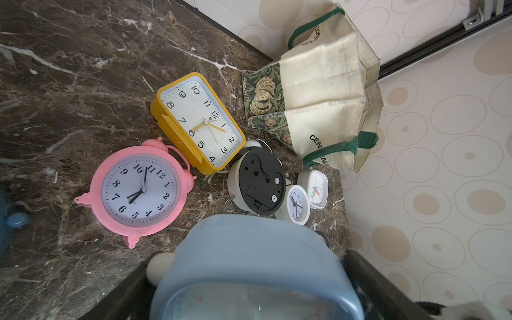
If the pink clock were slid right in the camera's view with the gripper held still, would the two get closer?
yes
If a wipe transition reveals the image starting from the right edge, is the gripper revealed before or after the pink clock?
before
